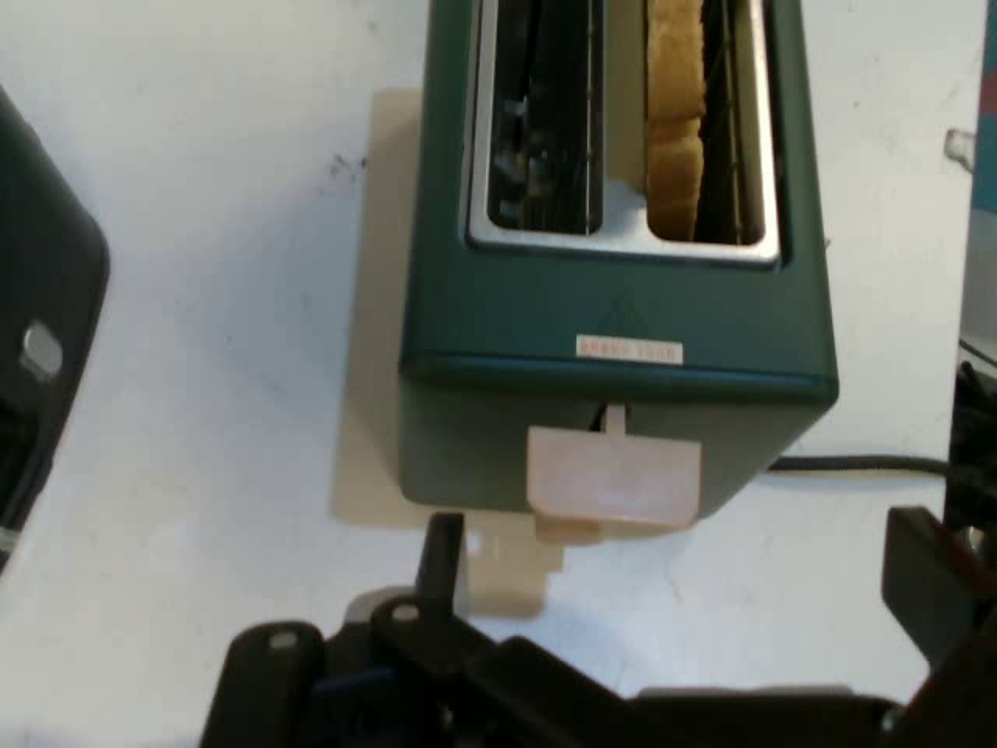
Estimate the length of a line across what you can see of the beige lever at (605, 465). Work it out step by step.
True size ≈ 5.0 cm
Edge pixels: (526, 458), (700, 474)
Size in pixels = √((700 − 526)² + (474 − 458)²) = 175 px
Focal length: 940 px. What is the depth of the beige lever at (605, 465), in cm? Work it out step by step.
Distance = focal length × true size ÷ size in pixels = 940 × 5.0 ÷ 175 = 26.9 cm
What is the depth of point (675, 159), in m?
0.27
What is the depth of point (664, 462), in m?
0.27
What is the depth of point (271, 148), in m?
0.48
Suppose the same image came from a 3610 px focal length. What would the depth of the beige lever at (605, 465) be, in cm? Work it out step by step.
Distance = focal length × true size ÷ size in pixels = 3610 × 5.0 ÷ 175 = 103.1 cm
